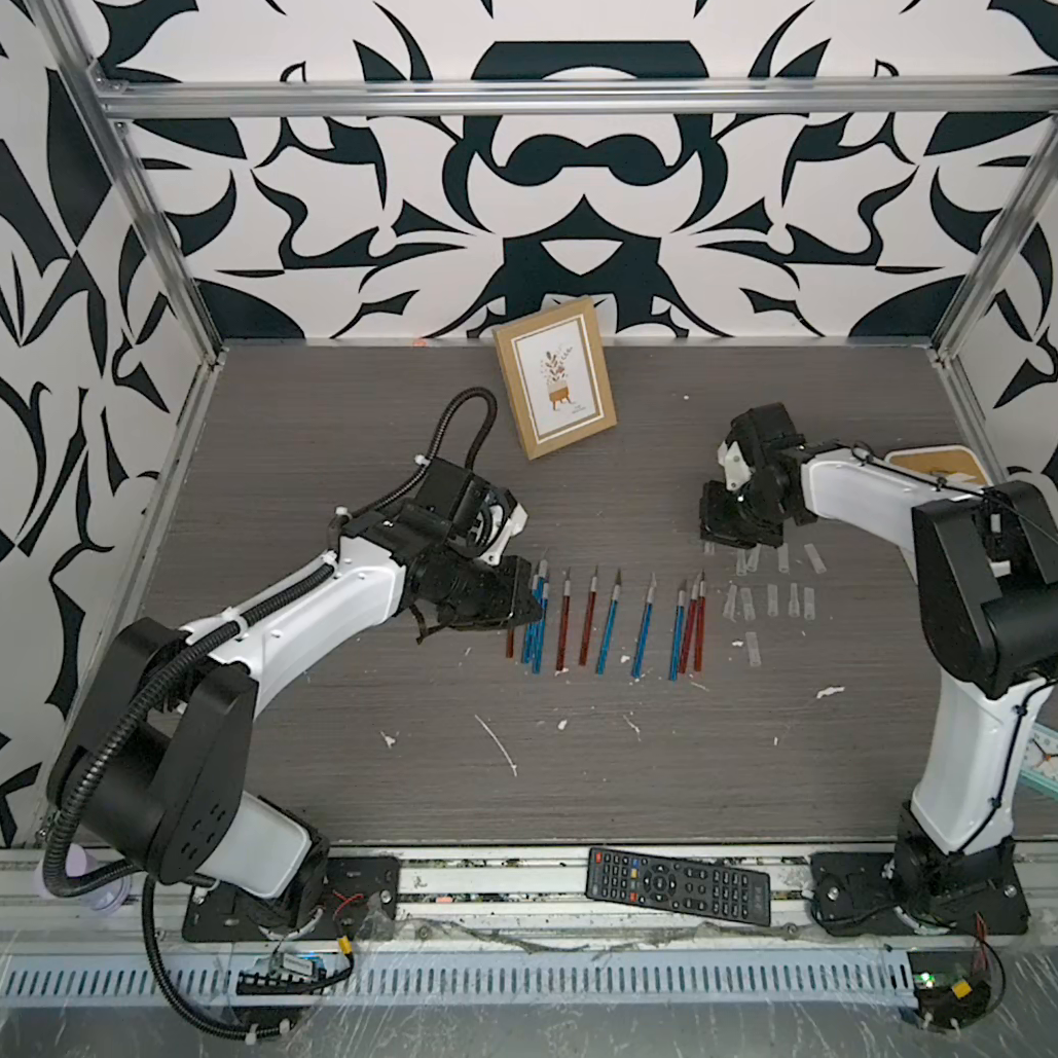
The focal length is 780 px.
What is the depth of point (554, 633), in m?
0.930
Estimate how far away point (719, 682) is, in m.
0.894
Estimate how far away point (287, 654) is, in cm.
50.6
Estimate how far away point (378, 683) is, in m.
0.895
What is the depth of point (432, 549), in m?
0.648
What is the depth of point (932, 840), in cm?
65.7
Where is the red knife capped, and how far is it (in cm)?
(584, 644), 92.2 cm
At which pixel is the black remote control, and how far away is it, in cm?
(622, 875), 76.1 cm
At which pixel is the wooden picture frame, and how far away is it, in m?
(553, 367), 1.062 m
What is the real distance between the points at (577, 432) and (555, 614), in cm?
26.6
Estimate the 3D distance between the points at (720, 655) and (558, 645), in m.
0.191
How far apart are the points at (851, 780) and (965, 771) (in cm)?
25.7
